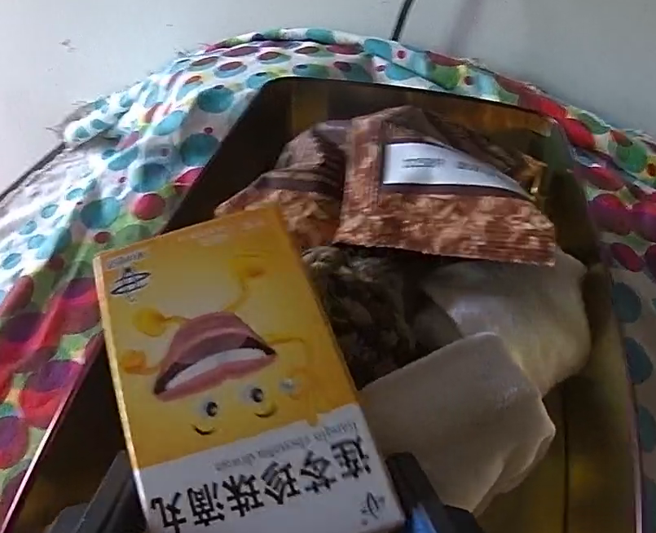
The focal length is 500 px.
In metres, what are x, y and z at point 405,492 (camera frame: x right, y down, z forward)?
(0.017, 0.046, 0.096)

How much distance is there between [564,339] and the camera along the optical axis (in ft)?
0.496

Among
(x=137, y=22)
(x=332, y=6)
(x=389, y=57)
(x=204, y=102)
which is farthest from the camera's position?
(x=137, y=22)

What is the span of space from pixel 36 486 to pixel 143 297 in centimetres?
5.9

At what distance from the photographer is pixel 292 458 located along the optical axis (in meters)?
0.098

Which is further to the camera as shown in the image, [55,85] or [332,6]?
[55,85]

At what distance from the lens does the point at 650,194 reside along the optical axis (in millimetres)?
281

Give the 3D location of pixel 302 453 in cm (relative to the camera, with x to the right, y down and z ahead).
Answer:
(-0.5, 3.8, 9.8)

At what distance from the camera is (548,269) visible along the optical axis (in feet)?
0.542

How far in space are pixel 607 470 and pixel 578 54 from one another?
33.2cm

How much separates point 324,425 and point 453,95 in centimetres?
19.8

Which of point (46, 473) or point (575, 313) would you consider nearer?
point (46, 473)

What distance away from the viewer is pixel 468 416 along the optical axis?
0.410 ft

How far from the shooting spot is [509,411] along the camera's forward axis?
12.8 centimetres

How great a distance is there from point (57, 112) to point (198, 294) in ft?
2.179

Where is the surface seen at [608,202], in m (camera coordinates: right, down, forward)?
(0.173, -0.043, 0.274)

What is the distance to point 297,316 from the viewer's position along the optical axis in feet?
0.391

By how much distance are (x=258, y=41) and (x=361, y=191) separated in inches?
11.39

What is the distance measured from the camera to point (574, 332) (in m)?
0.154

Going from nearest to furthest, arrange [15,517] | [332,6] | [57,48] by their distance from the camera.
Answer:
[15,517]
[332,6]
[57,48]

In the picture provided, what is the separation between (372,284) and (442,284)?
0.024 meters

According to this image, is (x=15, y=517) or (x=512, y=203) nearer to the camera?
(x=15, y=517)

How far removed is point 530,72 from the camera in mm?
367
